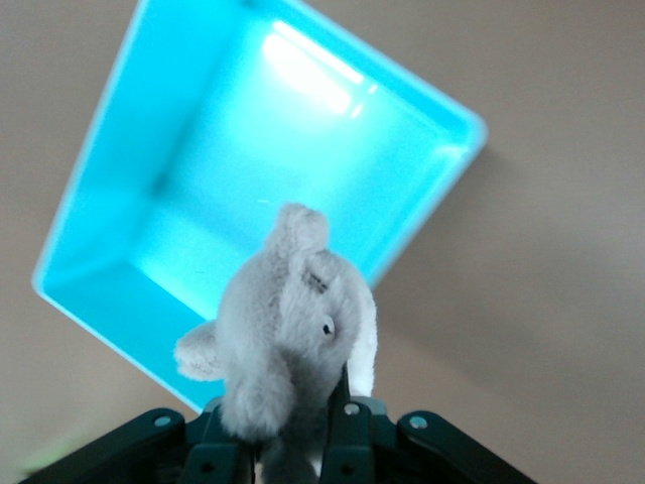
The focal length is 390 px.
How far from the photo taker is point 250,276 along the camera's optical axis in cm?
13.0

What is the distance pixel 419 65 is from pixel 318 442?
1.018ft

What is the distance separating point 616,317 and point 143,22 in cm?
45.4

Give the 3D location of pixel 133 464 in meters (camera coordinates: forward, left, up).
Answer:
(0.097, 0.048, -0.055)

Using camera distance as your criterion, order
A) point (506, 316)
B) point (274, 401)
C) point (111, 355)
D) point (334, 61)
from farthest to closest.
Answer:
point (111, 355) → point (506, 316) → point (334, 61) → point (274, 401)

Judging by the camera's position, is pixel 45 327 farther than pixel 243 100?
Yes

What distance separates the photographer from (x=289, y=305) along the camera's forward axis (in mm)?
123

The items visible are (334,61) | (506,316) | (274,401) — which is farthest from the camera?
(506,316)

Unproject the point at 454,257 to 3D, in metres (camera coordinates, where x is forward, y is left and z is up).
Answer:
(0.363, -0.119, -0.011)

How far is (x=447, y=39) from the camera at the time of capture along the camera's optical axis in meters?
0.32

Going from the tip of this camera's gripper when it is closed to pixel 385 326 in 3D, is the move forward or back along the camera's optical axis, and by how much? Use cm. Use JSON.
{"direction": "forward", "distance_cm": 23.2}

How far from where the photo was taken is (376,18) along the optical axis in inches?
12.85

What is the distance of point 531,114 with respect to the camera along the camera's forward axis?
12.59 inches

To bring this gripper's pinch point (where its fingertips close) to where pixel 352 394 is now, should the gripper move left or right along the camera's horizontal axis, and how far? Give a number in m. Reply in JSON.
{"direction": "right", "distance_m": 0.019}

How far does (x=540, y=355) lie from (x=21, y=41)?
607 millimetres

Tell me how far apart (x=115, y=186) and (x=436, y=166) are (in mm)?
290

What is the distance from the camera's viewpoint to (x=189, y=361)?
0.480ft

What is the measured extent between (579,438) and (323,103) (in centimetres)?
40.9

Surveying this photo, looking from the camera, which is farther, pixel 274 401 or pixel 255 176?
pixel 255 176

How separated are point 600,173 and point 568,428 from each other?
248 millimetres

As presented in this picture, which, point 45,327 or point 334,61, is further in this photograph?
point 45,327

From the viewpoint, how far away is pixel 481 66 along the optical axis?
0.32 m

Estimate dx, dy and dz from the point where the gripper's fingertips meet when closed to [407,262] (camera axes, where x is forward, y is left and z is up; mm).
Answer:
(210, -89, 47)

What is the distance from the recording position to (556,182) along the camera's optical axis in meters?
0.33

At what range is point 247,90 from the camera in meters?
0.36

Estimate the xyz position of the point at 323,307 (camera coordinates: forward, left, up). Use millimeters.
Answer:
(125, 1, -19)

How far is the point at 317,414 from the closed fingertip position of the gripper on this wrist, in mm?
48
